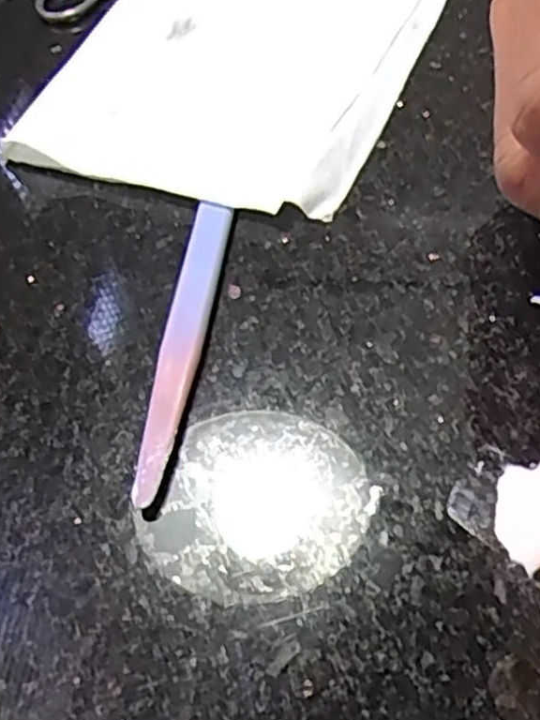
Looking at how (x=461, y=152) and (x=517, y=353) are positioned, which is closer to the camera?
(x=517, y=353)

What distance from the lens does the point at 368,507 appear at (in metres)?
0.143

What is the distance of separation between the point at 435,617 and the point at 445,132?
0.429 feet

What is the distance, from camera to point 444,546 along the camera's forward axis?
0.136 meters

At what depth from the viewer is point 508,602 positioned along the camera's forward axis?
0.129 m

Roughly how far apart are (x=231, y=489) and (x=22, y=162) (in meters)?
0.124

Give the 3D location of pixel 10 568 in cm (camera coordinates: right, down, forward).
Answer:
(-5.1, 4.1, 14.6)

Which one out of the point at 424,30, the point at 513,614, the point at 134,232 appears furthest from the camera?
the point at 424,30

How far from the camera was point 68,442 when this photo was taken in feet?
0.527

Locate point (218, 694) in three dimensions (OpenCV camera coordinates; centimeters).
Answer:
(-0.9, 5.8, 12.7)

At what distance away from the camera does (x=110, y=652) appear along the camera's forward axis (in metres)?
0.134

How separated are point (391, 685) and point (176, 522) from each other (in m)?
0.051

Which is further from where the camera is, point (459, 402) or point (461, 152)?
point (461, 152)

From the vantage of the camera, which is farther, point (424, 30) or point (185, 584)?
point (424, 30)

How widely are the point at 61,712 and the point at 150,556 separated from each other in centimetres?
3.0

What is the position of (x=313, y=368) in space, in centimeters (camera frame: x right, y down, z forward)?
(1.0, 0.2, 16.3)

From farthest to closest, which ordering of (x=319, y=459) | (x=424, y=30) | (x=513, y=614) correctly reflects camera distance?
(x=424, y=30) → (x=319, y=459) → (x=513, y=614)

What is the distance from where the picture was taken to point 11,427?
0.165 meters

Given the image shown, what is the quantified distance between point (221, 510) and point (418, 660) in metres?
0.046

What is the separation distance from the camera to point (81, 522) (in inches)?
5.88

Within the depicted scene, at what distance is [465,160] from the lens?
19.4 centimetres

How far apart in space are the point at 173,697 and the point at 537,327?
10.6 cm

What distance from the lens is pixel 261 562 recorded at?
0.140 m
